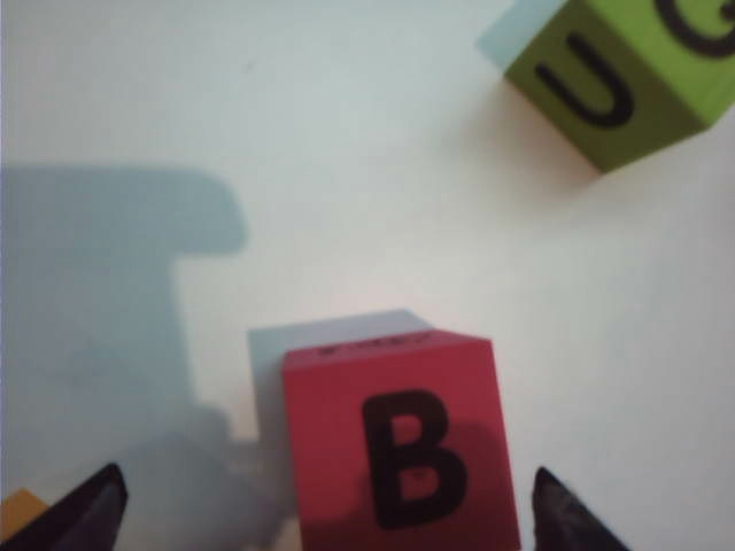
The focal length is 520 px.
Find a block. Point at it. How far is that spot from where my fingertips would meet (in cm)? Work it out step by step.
Where the fingertips would meet: pixel (326, 485), depth ≈ 9.5 cm
Block: pixel (402, 465), depth ≈ 12.0 cm
Forward = object depth − fingertip depth = 12.0 − 9.5 = 2.5 cm
Right of the fingertips ≈ 1.5 cm
Down from the fingertips ≈ 0.5 cm
Total distance = √(forward² + right² + down²) = √(2.5² + 1.5² + 0.5²) = 3.0 cm
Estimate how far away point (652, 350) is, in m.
0.186
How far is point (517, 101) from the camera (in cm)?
18.4
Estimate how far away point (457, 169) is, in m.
0.179
